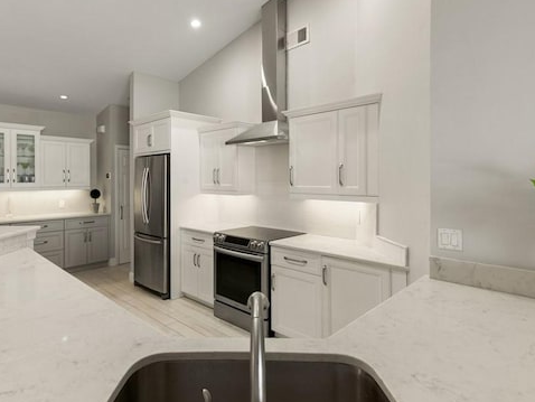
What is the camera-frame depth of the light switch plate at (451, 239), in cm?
158.9
